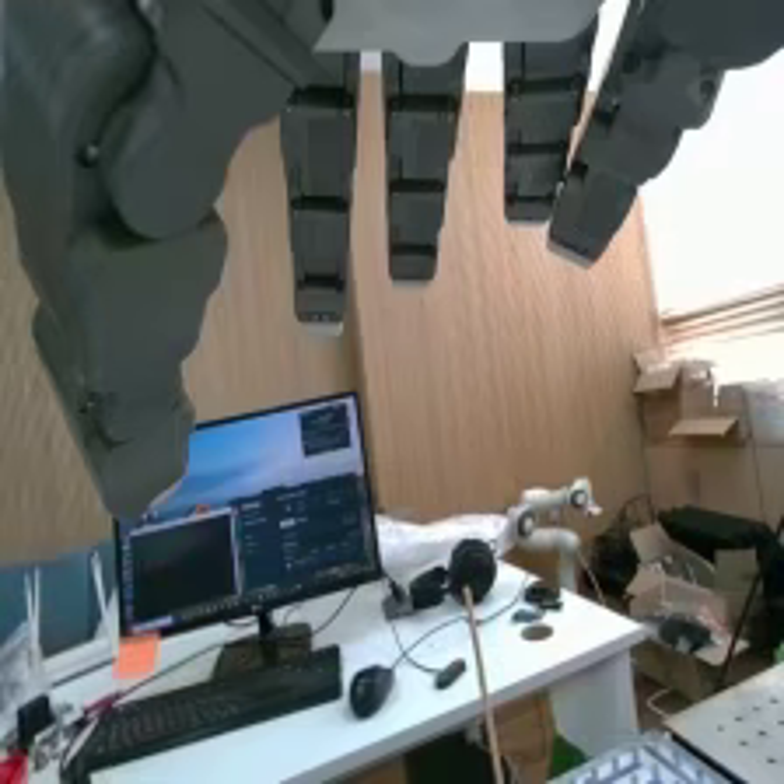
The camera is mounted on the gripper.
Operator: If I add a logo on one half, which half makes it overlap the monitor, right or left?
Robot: Left.
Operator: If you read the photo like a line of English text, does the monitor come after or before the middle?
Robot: Before.
